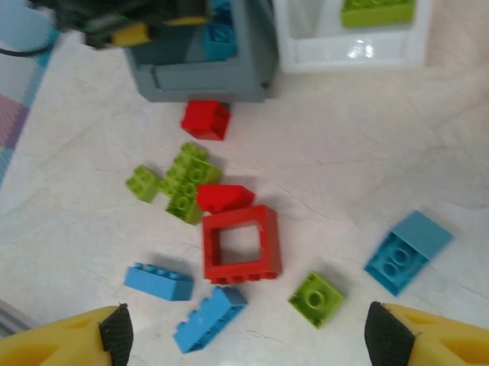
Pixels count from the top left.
Is the direct distance between the green square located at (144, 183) and the gripper's fingertips over 70cm? Answer yes or no.
Answer:
No
Would translating the gripper in the image's +x direction increase its horizontal distance from the blue four-stud lego located at (416, 240)? Answer yes or no.
Answer:
No
quick one: does the small green brick located at (315, 299) have to move left or right to line up with the gripper?
Answer:
Left
Moving the blue four-stud lego located at (416, 240) toward the small green brick located at (315, 299): up or down, as seen in the picture?
Answer:
Down
If a person carried the green square to the small green brick located at (315, 299), would they be moving it farther from the camera or closer to the camera?
Answer:
Closer
